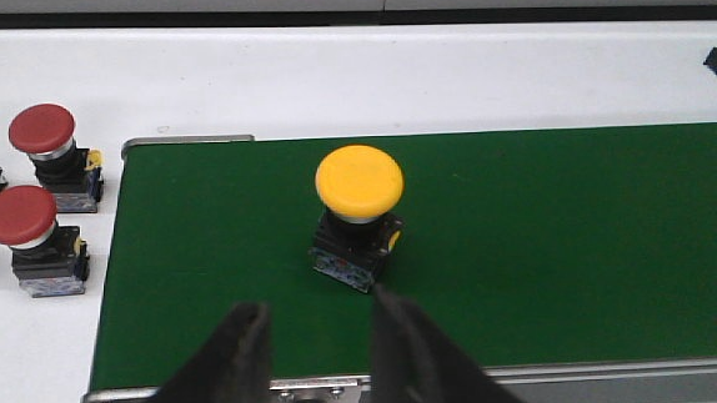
If the red button @ column 40, row 129 got shoved away from the yellow button @ column 357, row 179, would it move to the right from the camera's view? -> no
If the frame were rotated by two half-turns, where would the yellow button @ column 357, row 179 sit relative to the red button @ column 40, row 129, right or left? -> right
